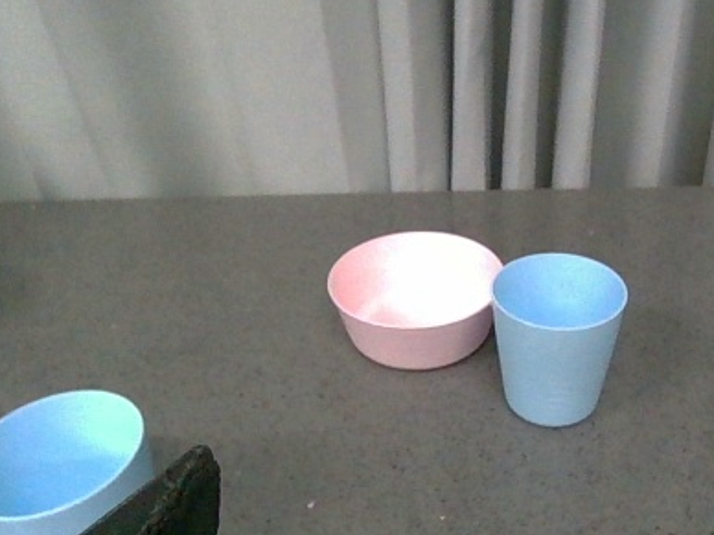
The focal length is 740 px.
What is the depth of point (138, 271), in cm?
60.5
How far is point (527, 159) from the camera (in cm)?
70.4
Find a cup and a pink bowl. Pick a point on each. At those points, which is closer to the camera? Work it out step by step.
Cup: at (558, 300), depth ≈ 45.7 cm
Pink bowl: at (411, 291), depth ≈ 55.1 cm
Depths: 45.7 < 55.1
Closer: cup
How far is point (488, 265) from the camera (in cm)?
52.3
